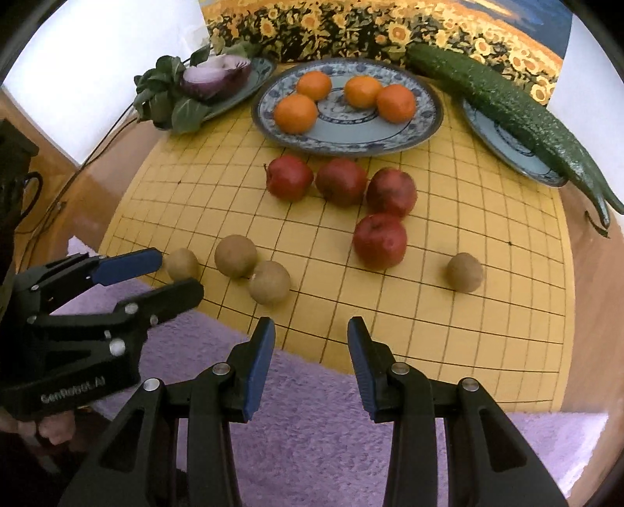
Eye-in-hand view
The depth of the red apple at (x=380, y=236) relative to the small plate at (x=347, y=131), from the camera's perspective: closer.
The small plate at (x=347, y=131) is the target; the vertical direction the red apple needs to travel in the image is up.
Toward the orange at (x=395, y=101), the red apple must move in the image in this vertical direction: up.
